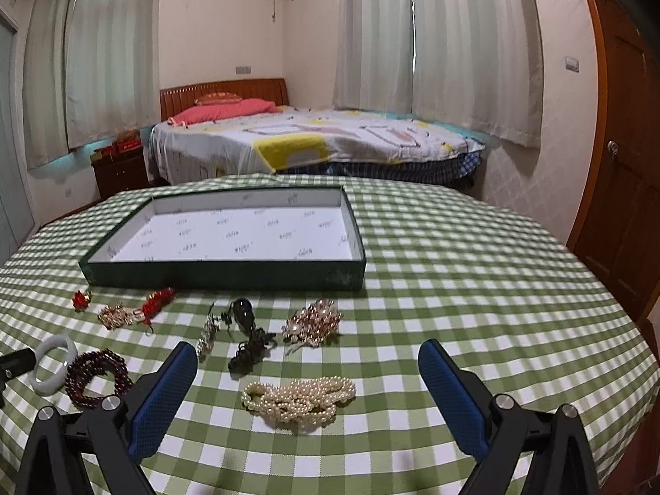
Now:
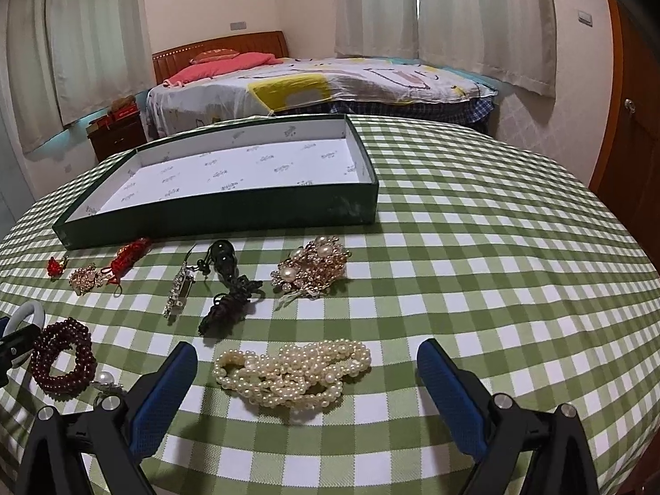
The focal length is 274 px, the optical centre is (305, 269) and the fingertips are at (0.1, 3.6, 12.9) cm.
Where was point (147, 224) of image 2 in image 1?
[173, 276]
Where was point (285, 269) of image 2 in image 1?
[292, 325]
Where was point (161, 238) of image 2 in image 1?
[185, 289]
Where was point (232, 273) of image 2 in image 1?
[252, 326]
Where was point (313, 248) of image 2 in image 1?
[314, 310]
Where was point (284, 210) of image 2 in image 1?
[289, 277]
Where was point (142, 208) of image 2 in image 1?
[170, 263]
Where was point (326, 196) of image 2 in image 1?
[324, 268]
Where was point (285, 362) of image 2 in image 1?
[297, 391]
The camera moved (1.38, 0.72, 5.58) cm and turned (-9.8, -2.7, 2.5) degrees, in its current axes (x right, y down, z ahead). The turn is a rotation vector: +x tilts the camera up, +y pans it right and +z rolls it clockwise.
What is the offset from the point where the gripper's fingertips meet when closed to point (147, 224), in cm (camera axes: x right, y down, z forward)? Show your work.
Match in image 1: (173, 276)
Lens distortion: too large to triangulate
Depth ~ 20.1 cm
Right of the camera ~ -13.2 cm
Down from the camera ~ -3.8 cm
Offset = (right, down, depth) - fingertips = (-13.2, -3.8, 20.1) - (0.1, 3.6, 12.9) = (-13.3, -7.4, 7.2) cm
Between the fingers? no
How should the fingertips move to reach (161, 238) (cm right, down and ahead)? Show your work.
Match in image 1: (185, 289)
Lens distortion: too large to triangulate
Depth ~ 21.4 cm
Right of the camera ~ -12.5 cm
Down from the camera ~ -2.7 cm
Offset = (right, down, depth) - fingertips = (-12.5, -2.7, 21.4) - (0.1, 3.6, 12.9) = (-12.6, -6.3, 8.5) cm
Between the fingers? no
